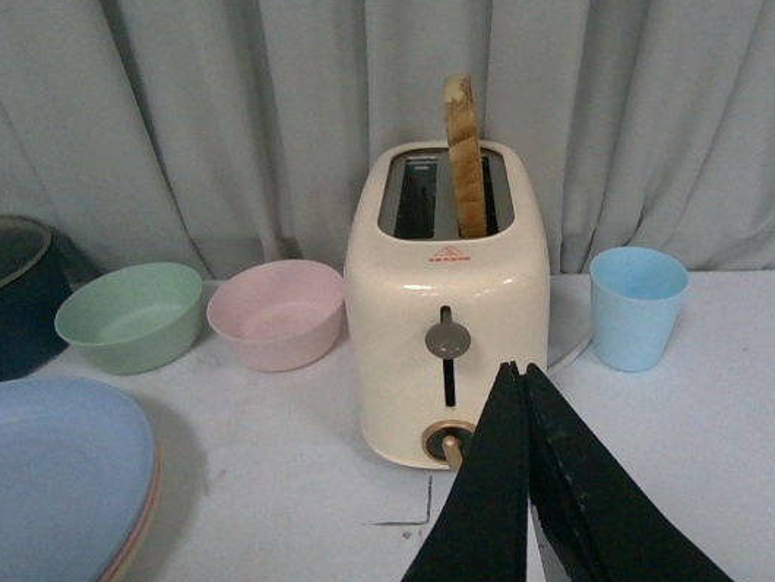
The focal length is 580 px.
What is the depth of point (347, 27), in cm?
43.5
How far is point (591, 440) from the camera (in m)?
0.077
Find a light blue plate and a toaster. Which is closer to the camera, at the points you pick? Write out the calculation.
Light blue plate: pixel (65, 442), depth ≈ 41.5 cm
Toaster: pixel (445, 306), depth ≈ 32.0 cm
Depths: 32.0 < 41.5
Closer to the camera: toaster
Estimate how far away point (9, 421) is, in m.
0.427
